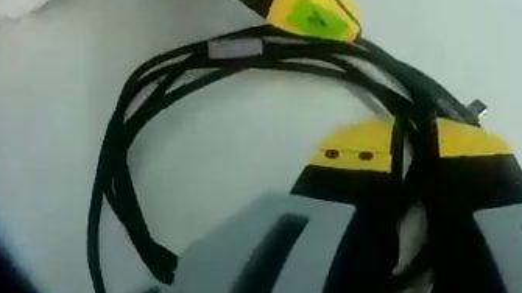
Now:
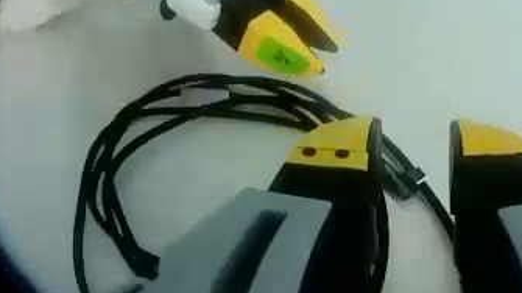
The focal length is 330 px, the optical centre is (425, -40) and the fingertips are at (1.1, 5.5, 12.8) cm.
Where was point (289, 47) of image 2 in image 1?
[325, 8]
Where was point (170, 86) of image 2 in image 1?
[183, 52]
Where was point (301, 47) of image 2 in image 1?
[337, 9]
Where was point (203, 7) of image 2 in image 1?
out of view
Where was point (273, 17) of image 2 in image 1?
out of view
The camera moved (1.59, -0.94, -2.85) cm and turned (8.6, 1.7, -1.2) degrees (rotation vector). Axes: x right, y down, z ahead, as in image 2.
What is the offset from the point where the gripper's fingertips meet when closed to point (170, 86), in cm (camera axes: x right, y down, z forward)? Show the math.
In image 1: (183, 52)
Lens distortion: too large to triangulate
Depth ≈ 15.3 cm
Right of the camera ≈ -16.3 cm
Down from the camera ≈ 8.1 cm
Offset = (right, down, depth) - fingertips = (-16.3, 8.1, 15.3) - (1.1, 5.5, 12.8) = (-17.4, 2.6, 2.5) cm
Between the fingers? no
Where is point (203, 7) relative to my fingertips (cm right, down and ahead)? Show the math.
In image 1: out of view, so can't triangulate
Depth ≈ 14.9 cm
Right of the camera ≈ -12.1 cm
Down from the camera ≈ 2.5 cm
Offset = (right, down, depth) - fingertips = (-12.1, 2.5, 14.9) - (1.1, 5.5, 12.8) = (-13.2, -3.0, 2.1) cm
Between the fingers? no
